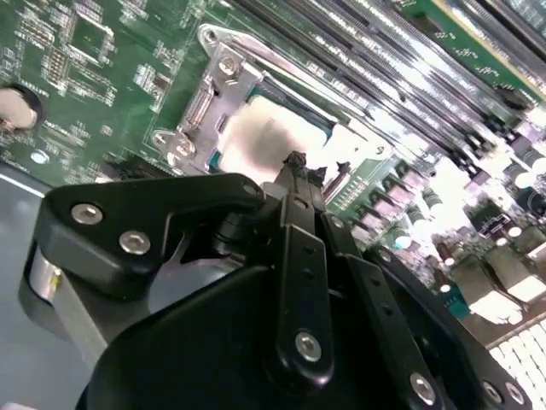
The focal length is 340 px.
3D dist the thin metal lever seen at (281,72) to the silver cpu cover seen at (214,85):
30 millimeters
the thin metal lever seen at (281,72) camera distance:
147 millimeters
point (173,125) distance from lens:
166 millimeters
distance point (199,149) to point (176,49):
46 millimeters
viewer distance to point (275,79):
147 millimeters
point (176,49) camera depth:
147 millimeters
